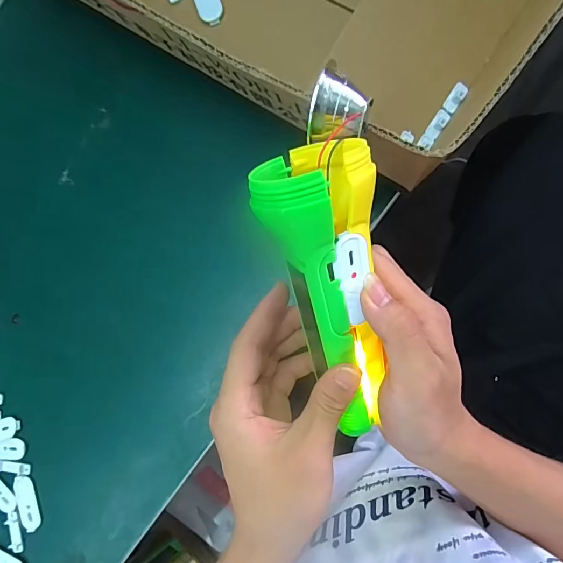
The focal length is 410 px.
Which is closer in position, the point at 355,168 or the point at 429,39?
the point at 355,168

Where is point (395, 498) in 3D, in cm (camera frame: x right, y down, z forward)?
(7.9, 14.9, 26.4)

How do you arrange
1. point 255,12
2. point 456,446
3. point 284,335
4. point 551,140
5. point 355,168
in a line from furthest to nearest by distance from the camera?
point 551,140, point 255,12, point 284,335, point 456,446, point 355,168

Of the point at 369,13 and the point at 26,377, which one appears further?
the point at 26,377

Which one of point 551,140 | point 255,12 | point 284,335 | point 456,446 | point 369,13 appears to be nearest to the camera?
point 456,446

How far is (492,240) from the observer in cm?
40.5

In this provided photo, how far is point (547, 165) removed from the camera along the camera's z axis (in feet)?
1.29

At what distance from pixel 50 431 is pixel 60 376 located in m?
0.05

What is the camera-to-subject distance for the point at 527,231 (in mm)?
391

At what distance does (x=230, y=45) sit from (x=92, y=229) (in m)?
0.20

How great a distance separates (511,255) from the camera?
1.293 feet

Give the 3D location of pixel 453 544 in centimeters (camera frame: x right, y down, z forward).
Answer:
(9.8, 15.1, 21.8)

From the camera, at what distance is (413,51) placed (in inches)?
11.99

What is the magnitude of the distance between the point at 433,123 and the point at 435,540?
27.7 centimetres

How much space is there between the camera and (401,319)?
0.19 meters

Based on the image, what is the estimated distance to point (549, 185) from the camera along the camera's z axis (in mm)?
392

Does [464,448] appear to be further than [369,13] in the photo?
No

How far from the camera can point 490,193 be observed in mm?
416

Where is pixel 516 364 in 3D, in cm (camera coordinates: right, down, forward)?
(23.1, 8.3, 38.7)

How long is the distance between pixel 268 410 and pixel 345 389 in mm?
62

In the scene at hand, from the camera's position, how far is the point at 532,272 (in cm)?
38.4

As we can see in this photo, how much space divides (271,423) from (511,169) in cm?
35.3

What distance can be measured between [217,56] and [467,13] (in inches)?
7.29
